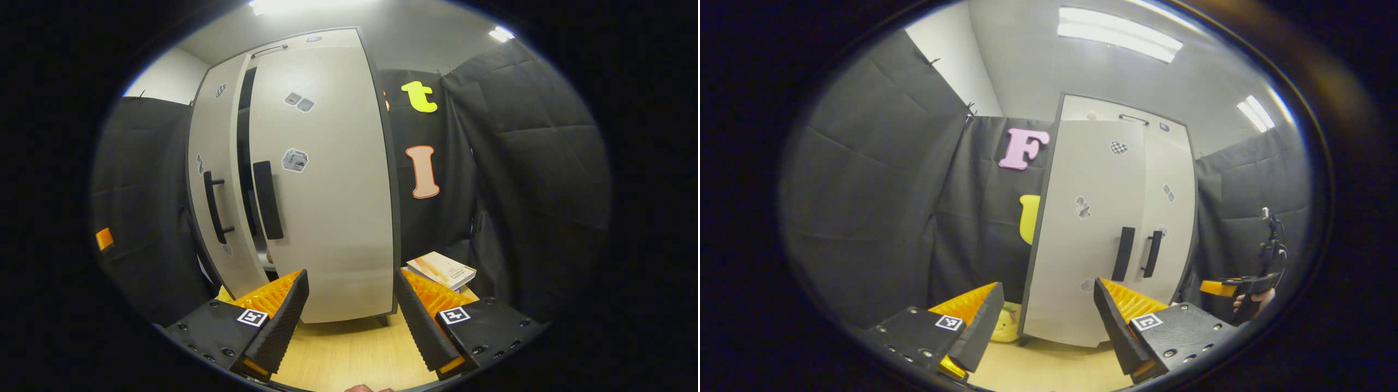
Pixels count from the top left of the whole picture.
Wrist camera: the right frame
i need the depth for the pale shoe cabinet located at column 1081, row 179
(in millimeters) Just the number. 474
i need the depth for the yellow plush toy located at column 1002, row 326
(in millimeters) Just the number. 516
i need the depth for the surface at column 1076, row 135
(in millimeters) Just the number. 507
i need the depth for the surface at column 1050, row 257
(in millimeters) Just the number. 451
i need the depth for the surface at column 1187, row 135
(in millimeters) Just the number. 531
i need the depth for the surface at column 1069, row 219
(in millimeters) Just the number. 462
